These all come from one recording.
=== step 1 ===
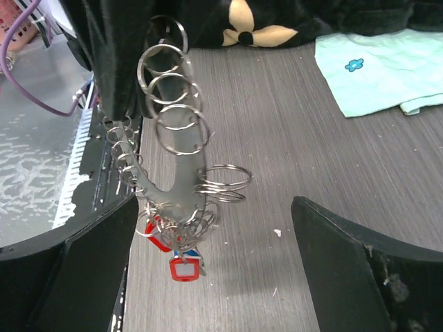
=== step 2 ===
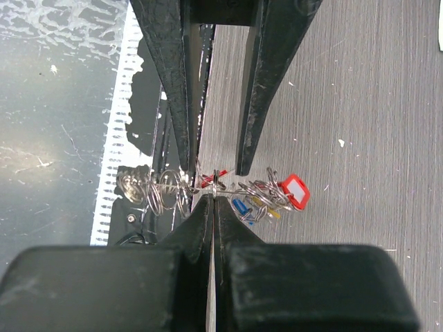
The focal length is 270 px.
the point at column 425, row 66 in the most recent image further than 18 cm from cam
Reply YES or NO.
YES

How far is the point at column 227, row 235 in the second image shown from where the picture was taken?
about 8.9 cm

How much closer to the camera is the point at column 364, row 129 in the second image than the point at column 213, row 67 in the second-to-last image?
13.9 cm

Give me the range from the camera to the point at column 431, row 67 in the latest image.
about 37.2 cm

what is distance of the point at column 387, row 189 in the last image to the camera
about 36.0 cm

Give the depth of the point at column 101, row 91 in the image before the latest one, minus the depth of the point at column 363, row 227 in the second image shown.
-22.6 cm

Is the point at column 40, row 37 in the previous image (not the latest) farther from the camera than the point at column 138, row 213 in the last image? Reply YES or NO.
YES

